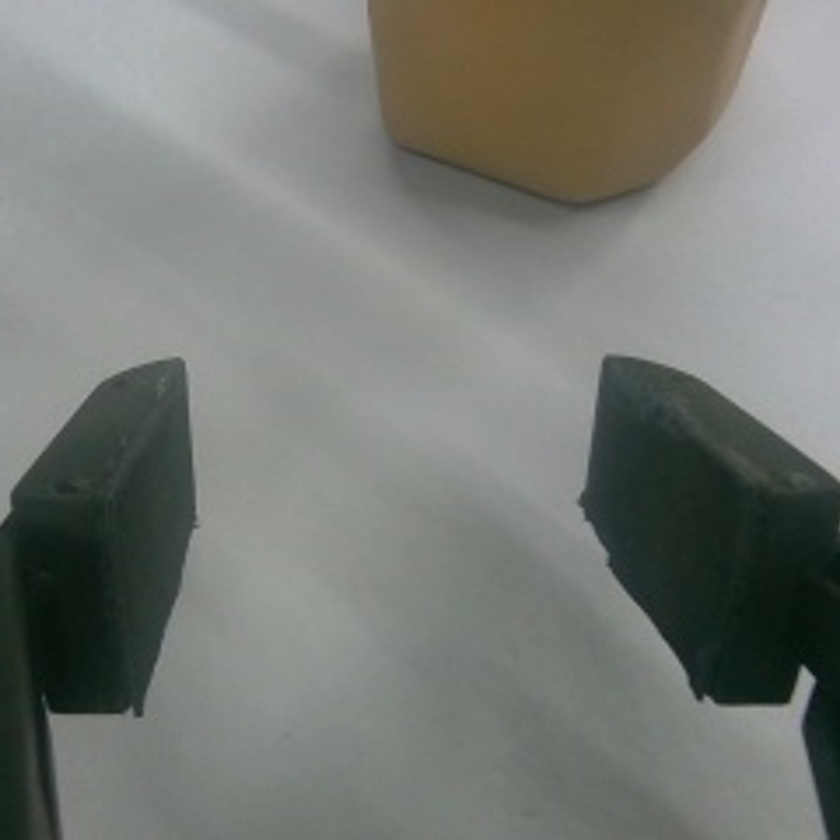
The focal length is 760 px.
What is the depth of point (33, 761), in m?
0.050
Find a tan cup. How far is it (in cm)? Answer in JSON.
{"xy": [565, 96], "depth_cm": 12.7}
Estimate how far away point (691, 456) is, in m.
0.076
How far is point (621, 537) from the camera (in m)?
0.090
